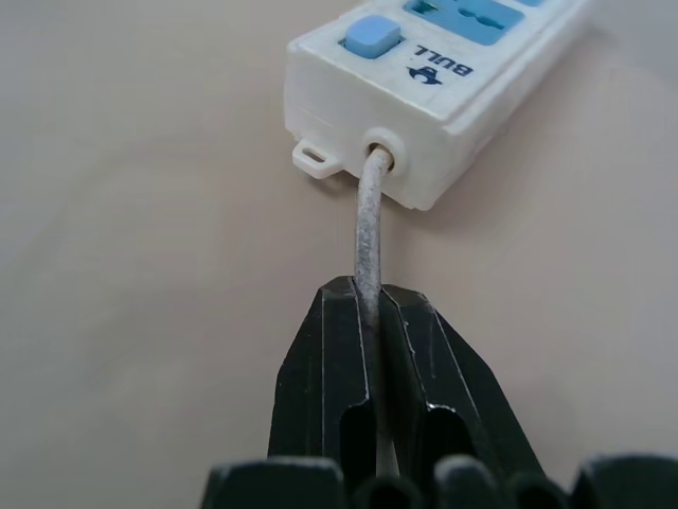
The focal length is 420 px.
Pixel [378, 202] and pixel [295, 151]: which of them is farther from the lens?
pixel [295, 151]
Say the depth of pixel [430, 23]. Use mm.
137
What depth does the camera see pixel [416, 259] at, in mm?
136
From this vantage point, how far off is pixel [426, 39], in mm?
130
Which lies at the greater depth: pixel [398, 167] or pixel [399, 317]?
pixel [398, 167]
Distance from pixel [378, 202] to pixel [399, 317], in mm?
43
